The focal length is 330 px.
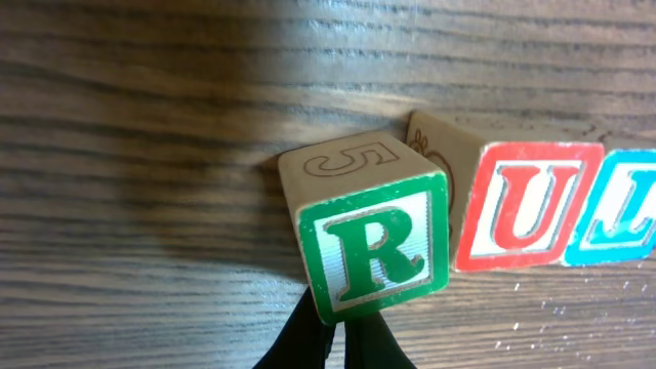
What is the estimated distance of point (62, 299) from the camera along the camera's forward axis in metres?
0.09

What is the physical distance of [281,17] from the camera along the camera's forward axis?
0.238 feet

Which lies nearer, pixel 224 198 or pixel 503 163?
pixel 503 163

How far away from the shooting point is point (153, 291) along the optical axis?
9.2cm

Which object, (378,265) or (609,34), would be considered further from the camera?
(609,34)

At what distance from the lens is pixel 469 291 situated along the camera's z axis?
0.12 metres

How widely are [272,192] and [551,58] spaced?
8.6 cm

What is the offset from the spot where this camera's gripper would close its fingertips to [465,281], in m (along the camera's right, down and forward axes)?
(0.050, 0.001, 0.024)

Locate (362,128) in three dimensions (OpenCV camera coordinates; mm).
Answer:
(9, -15, 87)

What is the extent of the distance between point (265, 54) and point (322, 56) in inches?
0.51

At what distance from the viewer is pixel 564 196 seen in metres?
0.07

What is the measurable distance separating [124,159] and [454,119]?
0.09 meters

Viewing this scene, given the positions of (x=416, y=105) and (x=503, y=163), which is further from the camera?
(x=416, y=105)

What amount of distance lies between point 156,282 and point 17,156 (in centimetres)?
4.3

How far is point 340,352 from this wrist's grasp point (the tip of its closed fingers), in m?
0.04

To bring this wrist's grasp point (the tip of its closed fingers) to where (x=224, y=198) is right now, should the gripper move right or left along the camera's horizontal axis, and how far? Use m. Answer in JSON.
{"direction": "left", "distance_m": 0.026}

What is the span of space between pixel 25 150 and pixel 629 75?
0.16 m

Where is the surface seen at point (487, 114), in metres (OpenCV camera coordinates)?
(0.045, -0.020, 0.094)

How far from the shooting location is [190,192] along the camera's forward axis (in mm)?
83

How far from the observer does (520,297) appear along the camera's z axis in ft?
0.43

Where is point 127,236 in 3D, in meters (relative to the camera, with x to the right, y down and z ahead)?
(-0.051, 0.013, 0.084)

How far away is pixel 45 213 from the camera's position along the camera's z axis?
0.253 feet

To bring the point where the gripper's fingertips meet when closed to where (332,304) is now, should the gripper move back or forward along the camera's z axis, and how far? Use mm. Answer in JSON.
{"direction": "back", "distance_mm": 26}

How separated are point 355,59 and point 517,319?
0.408 ft

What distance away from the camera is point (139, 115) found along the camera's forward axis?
0.07 metres
